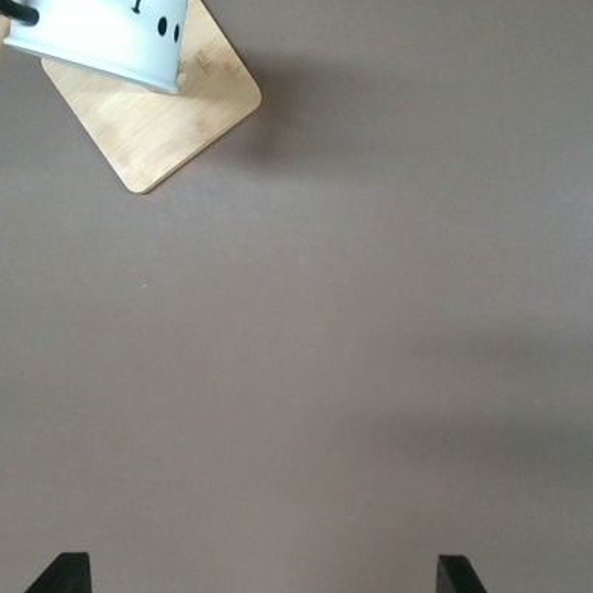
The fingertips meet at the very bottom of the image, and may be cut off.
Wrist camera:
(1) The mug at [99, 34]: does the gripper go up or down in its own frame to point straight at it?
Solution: Up
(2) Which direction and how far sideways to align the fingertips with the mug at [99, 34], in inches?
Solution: Left by 3.7 inches
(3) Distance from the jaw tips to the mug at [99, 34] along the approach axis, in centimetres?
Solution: Approx. 15.7 centimetres
